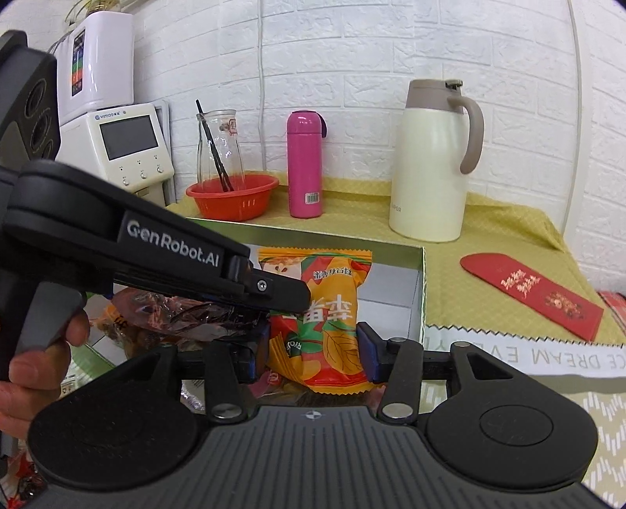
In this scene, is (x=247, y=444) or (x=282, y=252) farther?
(x=282, y=252)

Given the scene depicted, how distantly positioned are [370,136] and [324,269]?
1.495ft

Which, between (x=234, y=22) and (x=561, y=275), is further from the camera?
(x=234, y=22)

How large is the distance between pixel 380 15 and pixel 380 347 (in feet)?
1.960

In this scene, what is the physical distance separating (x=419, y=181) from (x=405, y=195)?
3.7 cm

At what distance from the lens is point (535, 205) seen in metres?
0.457

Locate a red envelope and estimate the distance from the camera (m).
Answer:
(532, 290), 0.298 m

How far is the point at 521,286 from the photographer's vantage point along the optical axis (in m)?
0.308

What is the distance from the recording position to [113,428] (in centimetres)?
4.2

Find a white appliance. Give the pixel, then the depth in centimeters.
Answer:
(125,149), 56.3 centimeters

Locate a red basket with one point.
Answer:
[233, 196]

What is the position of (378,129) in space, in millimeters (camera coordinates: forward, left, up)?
(520, -127, 244)

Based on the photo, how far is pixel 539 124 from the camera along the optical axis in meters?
0.391

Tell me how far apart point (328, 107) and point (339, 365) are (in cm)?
53.8

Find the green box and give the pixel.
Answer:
(421, 290)

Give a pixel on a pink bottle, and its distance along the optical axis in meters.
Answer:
(305, 165), 0.513 meters

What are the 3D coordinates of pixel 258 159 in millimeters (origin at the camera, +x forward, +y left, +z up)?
(637, 128, 220)

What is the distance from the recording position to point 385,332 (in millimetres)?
254

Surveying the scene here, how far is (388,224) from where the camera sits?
1.708 feet

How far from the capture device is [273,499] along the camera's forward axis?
33mm

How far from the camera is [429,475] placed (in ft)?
0.120

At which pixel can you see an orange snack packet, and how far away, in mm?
[317, 313], 143 mm

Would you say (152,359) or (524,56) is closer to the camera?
(152,359)
